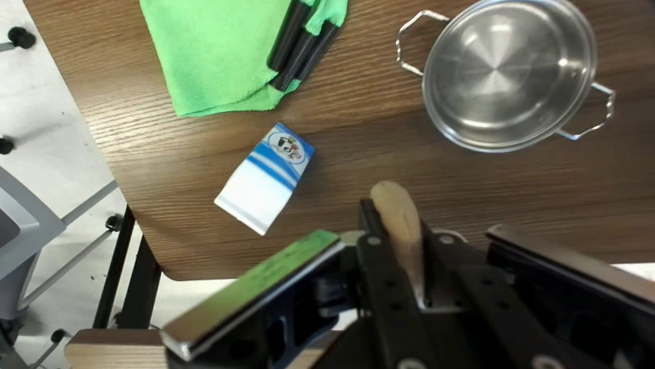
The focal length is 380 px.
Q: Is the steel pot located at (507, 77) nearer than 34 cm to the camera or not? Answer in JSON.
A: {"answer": true}
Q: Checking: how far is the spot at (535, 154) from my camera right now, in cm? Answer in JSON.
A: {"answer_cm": 28.3}
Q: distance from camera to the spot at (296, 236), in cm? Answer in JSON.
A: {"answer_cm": 36.7}
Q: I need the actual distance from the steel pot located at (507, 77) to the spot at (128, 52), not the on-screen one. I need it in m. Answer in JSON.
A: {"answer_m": 0.297}
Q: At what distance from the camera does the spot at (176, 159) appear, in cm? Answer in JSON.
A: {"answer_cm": 35.5}
